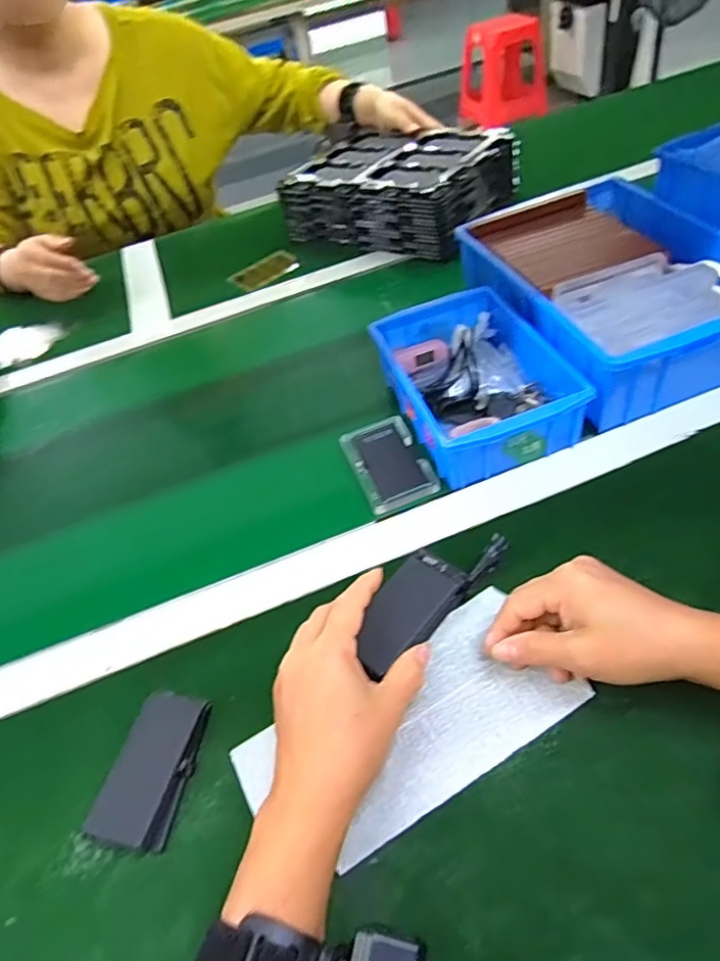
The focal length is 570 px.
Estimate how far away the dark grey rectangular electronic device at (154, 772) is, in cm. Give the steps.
Opposite edges: (178, 694), (119, 849)
Real size: about 10.7 cm
Size in the image = sqrt((178 - 119)^2 + (849 - 694)^2) = 166 px
Depth = focal length * real size / size in the image = 570 * 10.7 / 166 = 36.7 cm
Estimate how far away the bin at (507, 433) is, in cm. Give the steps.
Opposite edges: (419, 442), (583, 378)
Real size: about 16.5 cm
Size in the image = sqrt((583 - 419)^2 + (442 - 378)^2) = 176 px
Depth = focal length * real size / size in the image = 570 * 16.5 / 176 = 53.4 cm
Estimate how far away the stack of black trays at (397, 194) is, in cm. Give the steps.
Opposite edges: (275, 190), (516, 190)
Real size: about 35.8 cm
Size in the image = 516 - 275 = 241 px
Depth = focal length * real size / size in the image = 570 * 35.8 / 241 = 84.7 cm
